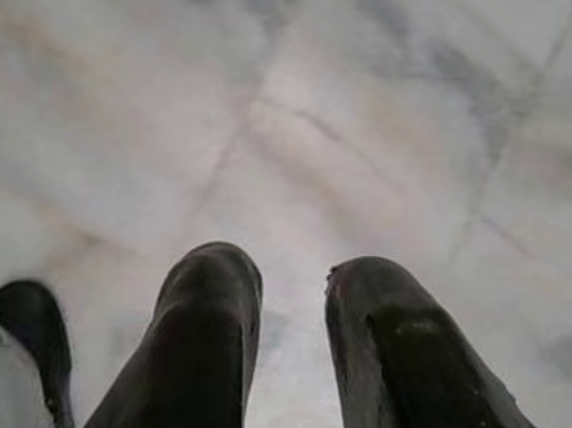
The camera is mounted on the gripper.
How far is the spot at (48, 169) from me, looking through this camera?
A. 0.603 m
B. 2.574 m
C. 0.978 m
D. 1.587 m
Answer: A. 0.603 m
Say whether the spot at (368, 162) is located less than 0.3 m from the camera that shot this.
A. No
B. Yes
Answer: A. No
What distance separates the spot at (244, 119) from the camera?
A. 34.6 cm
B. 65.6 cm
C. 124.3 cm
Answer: B. 65.6 cm
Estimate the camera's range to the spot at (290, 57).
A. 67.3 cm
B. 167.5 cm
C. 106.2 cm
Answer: A. 67.3 cm
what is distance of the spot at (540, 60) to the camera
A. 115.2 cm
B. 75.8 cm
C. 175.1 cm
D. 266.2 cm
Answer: B. 75.8 cm
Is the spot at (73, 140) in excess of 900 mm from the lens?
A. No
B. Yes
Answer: A. No
